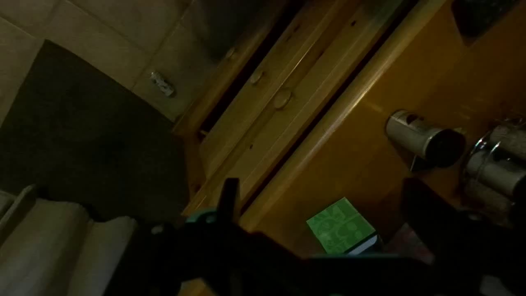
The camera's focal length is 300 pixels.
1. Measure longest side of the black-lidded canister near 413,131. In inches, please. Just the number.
3.9
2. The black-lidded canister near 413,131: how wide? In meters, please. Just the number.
0.039
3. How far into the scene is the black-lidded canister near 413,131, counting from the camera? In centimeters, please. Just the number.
37.2
